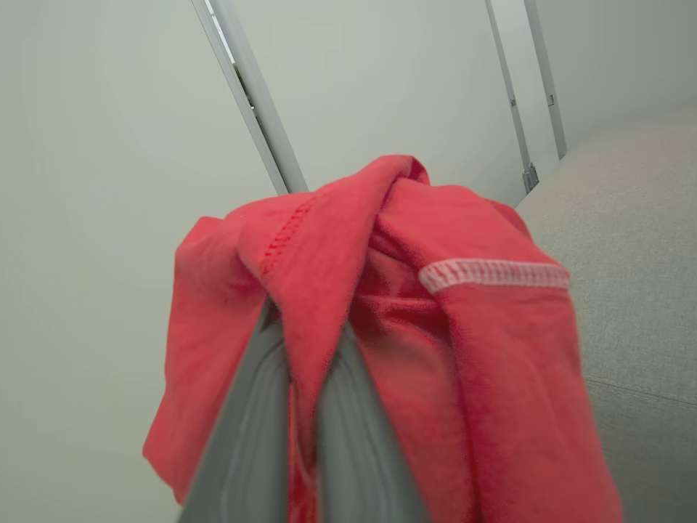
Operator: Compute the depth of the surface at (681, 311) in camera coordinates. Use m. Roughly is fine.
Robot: It's about 0.39m away.
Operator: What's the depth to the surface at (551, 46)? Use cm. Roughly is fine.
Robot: Roughly 122cm.
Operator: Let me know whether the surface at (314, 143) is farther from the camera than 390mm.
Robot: Yes.
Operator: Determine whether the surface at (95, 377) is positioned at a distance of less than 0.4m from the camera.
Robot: No.
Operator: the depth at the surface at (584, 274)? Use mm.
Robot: The depth is 504mm.
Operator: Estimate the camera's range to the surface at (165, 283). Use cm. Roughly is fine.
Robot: The camera is 56cm from the surface at (165, 283).
